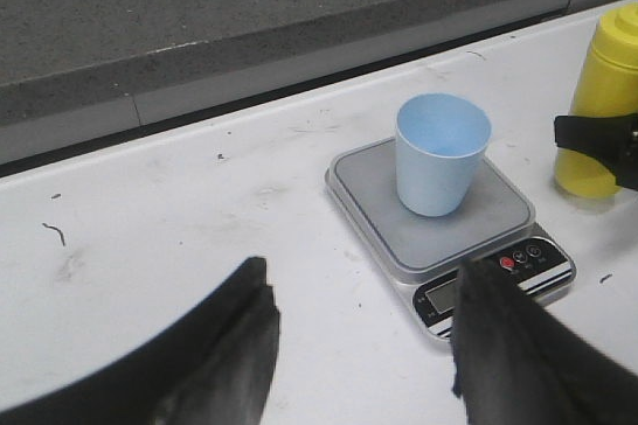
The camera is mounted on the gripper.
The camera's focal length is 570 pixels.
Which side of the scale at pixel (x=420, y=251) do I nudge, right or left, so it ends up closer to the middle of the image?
right

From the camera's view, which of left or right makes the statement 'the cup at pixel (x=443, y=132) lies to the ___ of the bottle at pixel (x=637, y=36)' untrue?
right

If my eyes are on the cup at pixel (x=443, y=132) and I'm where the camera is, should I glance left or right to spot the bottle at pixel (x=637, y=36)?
right

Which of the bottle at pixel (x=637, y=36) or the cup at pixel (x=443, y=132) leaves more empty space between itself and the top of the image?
the cup

